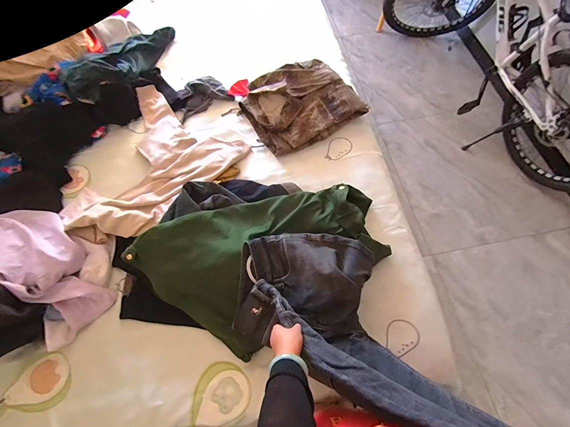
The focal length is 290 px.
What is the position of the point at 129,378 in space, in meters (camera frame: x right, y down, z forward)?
(-0.401, 0.427, 0.735)

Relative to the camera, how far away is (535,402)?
108.1 cm

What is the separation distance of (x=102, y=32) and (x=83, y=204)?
0.81m

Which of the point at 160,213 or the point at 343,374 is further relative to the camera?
the point at 160,213

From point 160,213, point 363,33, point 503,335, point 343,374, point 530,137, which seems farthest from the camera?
point 363,33

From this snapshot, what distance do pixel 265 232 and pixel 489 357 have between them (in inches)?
43.29

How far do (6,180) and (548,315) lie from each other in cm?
219.5

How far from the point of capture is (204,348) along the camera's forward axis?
755mm

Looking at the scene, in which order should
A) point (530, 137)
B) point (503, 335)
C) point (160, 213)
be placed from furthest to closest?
1. point (530, 137)
2. point (503, 335)
3. point (160, 213)

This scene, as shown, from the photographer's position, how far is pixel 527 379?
112.6cm

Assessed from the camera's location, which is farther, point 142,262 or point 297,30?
point 297,30

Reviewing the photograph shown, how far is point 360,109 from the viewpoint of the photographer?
40.37 inches

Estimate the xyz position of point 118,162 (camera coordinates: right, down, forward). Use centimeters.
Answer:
(-60.5, -18.5, 103.7)

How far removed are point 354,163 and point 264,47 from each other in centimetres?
75.4

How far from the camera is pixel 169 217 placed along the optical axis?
0.82m

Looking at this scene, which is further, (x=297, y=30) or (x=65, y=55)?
(x=297, y=30)

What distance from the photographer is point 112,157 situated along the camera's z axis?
105.0cm

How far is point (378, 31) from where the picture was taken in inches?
81.17

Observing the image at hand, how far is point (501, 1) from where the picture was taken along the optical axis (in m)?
1.35

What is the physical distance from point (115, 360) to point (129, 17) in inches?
56.89

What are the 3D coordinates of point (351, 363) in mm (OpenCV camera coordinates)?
(123, 278, 526)

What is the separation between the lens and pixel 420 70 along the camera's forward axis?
1.92 m

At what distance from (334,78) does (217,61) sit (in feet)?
1.78
